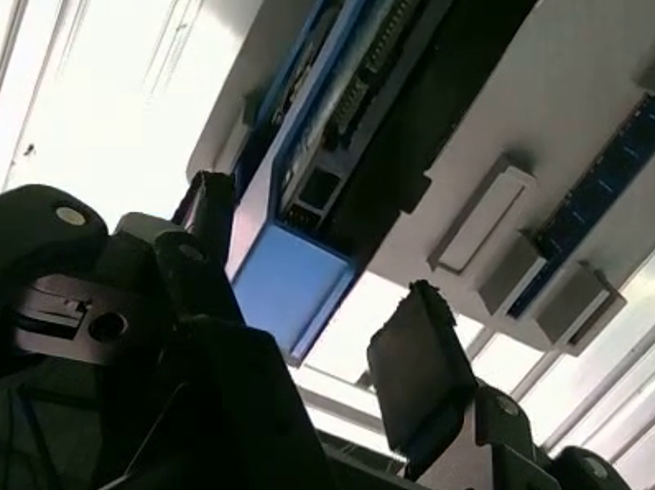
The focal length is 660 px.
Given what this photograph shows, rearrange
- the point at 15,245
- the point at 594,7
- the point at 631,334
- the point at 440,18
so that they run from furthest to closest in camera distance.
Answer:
the point at 631,334, the point at 594,7, the point at 440,18, the point at 15,245

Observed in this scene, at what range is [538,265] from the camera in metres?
0.29

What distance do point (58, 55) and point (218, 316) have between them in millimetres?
209

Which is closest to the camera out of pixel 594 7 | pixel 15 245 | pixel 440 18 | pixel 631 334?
pixel 15 245

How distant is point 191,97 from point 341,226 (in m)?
0.16

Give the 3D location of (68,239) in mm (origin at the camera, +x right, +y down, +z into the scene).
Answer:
(-38, -1, 94)

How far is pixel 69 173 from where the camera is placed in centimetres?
28.6

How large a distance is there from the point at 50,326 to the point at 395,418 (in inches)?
2.84

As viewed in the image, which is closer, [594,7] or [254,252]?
[254,252]

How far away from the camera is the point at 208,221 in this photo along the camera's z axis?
13.3 cm

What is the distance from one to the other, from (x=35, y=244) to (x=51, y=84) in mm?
206

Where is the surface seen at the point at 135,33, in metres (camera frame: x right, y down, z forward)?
(-0.077, -0.085, 0.264)

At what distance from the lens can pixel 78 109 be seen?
0.27 metres

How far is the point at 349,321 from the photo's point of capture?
331 mm

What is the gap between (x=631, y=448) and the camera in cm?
38.3

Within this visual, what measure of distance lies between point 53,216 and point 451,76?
0.245 ft

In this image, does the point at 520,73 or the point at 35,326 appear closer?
the point at 35,326

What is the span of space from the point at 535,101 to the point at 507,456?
0.693ft

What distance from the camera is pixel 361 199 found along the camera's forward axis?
5.30 inches

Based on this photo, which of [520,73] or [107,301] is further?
[520,73]

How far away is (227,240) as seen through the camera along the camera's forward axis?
13.1 centimetres

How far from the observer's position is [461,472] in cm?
10.5

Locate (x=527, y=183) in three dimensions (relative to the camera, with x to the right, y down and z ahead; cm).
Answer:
(8.4, -2.6, 28.7)
